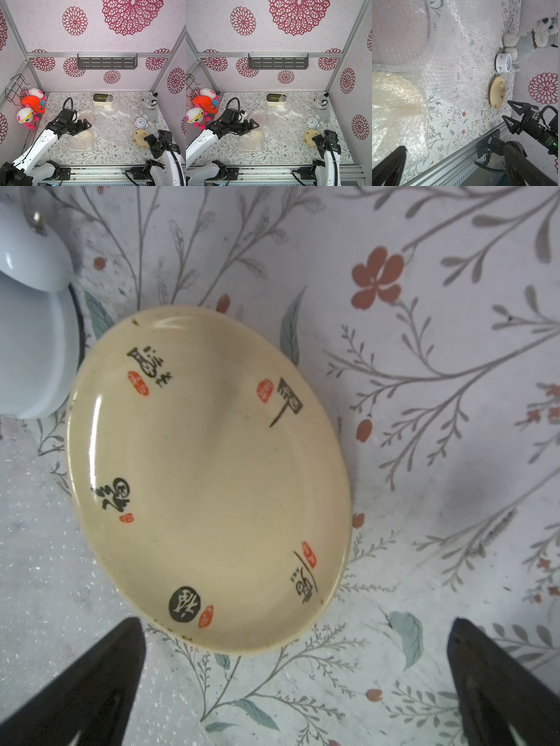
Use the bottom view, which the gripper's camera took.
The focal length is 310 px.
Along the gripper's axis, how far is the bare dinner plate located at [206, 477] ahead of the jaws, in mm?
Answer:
Something like 76 mm.
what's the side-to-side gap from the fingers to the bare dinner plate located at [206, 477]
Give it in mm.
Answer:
From here, 47 mm left.
